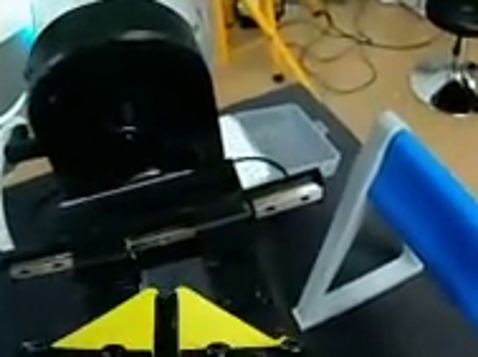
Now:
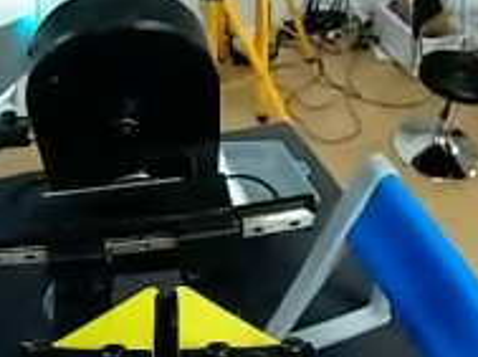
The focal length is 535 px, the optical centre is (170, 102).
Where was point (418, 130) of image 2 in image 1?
[433, 69]
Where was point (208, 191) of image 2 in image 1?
[217, 179]
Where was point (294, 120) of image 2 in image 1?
[309, 76]
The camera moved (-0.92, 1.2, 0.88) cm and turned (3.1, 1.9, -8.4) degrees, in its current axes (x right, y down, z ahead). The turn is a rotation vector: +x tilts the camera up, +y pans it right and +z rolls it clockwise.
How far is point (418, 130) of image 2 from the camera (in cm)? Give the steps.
Same point in image 1: (433, 69)
Lens distortion: too large to triangulate
Estimated depth ≈ 201.8 cm
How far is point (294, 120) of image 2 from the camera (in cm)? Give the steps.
Same point in image 1: (309, 76)
Lens distortion: small
With the camera's turn undone = (309, 76) rotated by (-3.1, -1.9, 8.4) degrees = (290, 124)
Shift in x = 290 - 294 = -4 px, too small to triangulate
Estimated depth ≈ 216.3 cm
